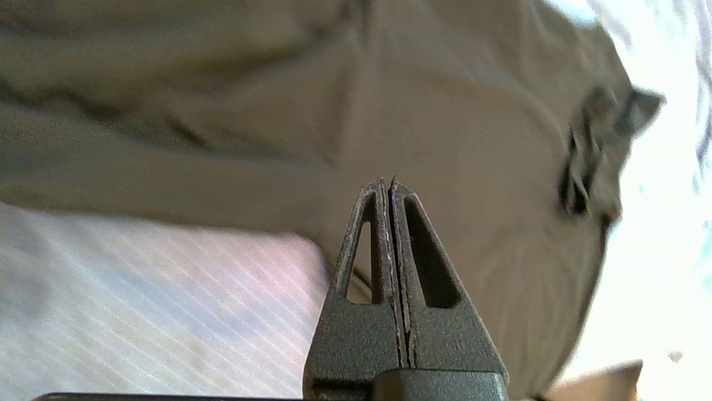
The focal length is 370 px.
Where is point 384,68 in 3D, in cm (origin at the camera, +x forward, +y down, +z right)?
(23.2, -8.2, 1.8)

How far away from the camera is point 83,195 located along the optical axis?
0.149 meters

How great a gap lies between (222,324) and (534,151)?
12.86 inches

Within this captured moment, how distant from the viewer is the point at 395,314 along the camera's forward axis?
0.259 feet

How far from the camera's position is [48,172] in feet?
0.471

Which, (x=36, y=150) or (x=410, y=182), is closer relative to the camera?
(x=36, y=150)

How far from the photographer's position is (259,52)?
183 mm

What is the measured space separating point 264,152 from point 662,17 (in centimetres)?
61.9

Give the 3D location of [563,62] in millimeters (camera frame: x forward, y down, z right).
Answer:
(351, -130, 196)

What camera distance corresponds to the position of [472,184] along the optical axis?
32.6cm

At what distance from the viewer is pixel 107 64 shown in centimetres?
15.1

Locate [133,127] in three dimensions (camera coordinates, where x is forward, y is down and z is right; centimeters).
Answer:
(16.1, -3.2, -9.7)

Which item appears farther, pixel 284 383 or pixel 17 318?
pixel 284 383

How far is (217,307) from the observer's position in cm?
19.9

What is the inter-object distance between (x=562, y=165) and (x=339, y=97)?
309 millimetres

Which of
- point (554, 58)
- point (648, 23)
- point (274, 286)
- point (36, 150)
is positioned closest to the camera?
point (36, 150)

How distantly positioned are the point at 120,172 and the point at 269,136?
70mm

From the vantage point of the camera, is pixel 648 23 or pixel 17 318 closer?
pixel 17 318

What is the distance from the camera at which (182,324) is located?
190 millimetres

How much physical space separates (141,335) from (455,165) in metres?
0.244

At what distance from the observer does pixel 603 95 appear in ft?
1.388

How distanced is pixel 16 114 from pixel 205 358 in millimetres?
143

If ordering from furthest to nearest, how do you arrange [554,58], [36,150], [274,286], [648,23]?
[648,23] → [554,58] → [274,286] → [36,150]
